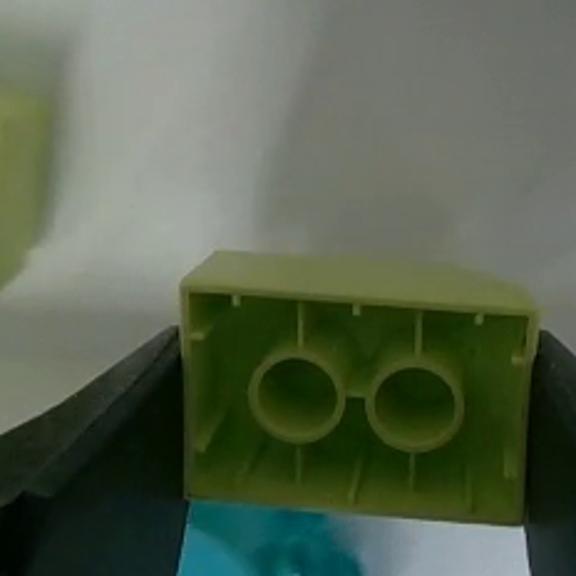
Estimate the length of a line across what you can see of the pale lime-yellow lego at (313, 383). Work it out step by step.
Actual size ≈ 4.7 cm
Edges: (185, 373), (526, 400)
Size in the image = √((526 − 185)² + (400 − 373)²) = 342 px
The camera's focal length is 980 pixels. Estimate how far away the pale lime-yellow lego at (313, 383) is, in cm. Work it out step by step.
Distance from the camera = focal length × actual size ÷ size in the image = 980 × 4.7 ÷ 342 = 13.5 cm
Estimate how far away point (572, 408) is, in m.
0.110
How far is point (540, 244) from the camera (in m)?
0.169
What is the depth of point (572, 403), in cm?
11.1
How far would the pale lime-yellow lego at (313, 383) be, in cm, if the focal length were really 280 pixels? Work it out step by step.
Distance from the camera = focal length × actual size ÷ size in the image = 280 × 4.7 ÷ 342 = 3.8 cm
